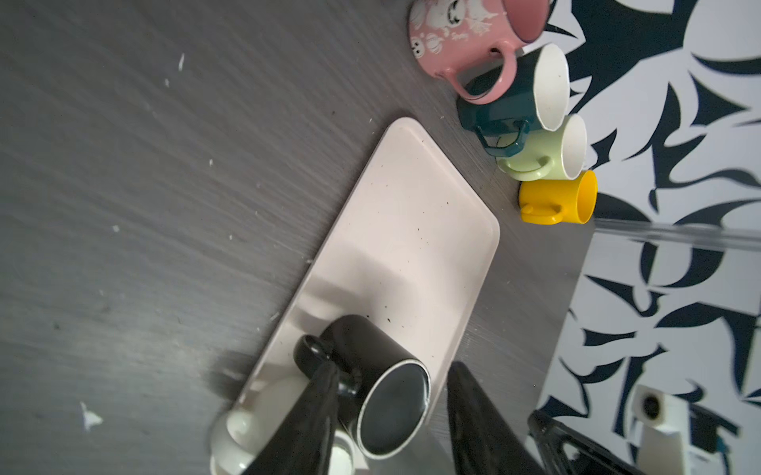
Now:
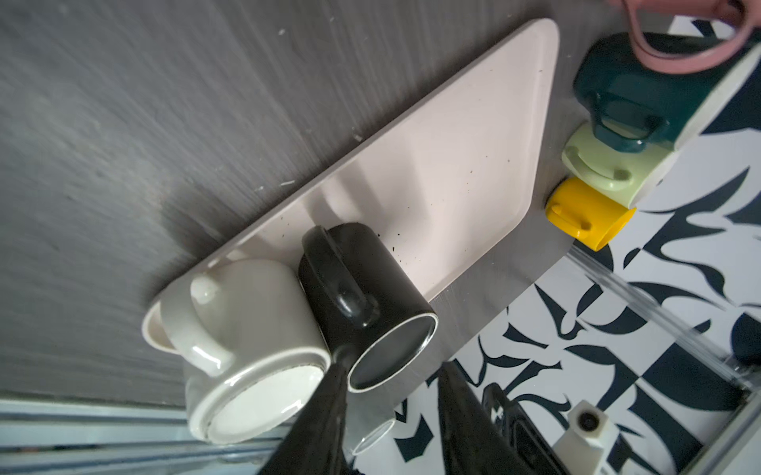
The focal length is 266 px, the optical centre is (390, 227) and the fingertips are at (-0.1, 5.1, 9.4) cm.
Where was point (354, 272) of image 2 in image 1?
[344, 357]
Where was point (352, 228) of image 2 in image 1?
[340, 322]
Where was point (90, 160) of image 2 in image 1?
[151, 366]
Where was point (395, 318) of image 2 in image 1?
[375, 378]
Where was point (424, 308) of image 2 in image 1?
[399, 358]
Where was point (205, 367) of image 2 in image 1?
out of view
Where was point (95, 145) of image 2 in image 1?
[152, 356]
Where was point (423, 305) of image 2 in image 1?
[399, 357]
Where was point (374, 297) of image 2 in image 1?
[358, 369]
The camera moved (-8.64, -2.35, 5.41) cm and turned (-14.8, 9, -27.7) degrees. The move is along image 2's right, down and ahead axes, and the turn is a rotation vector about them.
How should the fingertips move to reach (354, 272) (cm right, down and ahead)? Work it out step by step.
Match in image 1: (344, 357)
Lens distortion: small
With the camera's turn undone = (344, 357) rotated by (14.8, -9, 27.7) degrees = (267, 243)
Parallax in x = 267 − 354 = -87 px
Pixels from centre = 267 − 390 = -123 px
Depth = (focal length × move right − pixels from centre × move ahead) / parallax = (266 × (-8.64) − (-123) × 5.41) / (-87) = (-2298.24 − (-665.43)) / (-87) = -1632.81 / (-87) = 18.8 cm
Right of the camera ≈ -2.6 cm
Down from the camera ≈ 3.0 cm
Offset = (right, down, depth) − fingertips = (-2.6, 3.0, 18.8) − (-0.1, 5.1, 9.4) = (-2.5, -2.1, 9.4) cm
Between the fingers? no
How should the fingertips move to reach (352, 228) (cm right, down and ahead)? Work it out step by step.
Match in image 1: (340, 322)
Lens distortion: small
With the camera's turn undone = (340, 322) rotated by (14.8, -9, 27.7) degrees = (276, 211)
Parallax in x = 276 − 352 = -76 px
Pixels from centre = 276 − 390 = -114 px
Depth = (focal length × move right − pixels from centre × move ahead) / parallax = (266 × (-8.64) − (-114) × 5.41) / (-76) = (-2298.24 − (-616.74)) / (-76) = -1681.5 / (-76) = 22.1 cm
Right of the camera = (x − centre x) × depth / focal length = (352 − 390) × 22.1 / 266 = -3.2 cm
Down from the camera = (y − centre y) × depth / focal length = (228 − 227) × 22.1 / 266 = 0.1 cm
Offset = (right, down, depth) − fingertips = (-3.2, 0.1, 22.1) − (-0.1, 5.1, 9.4) = (-3.1, -5.0, 12.7) cm
Between the fingers? no
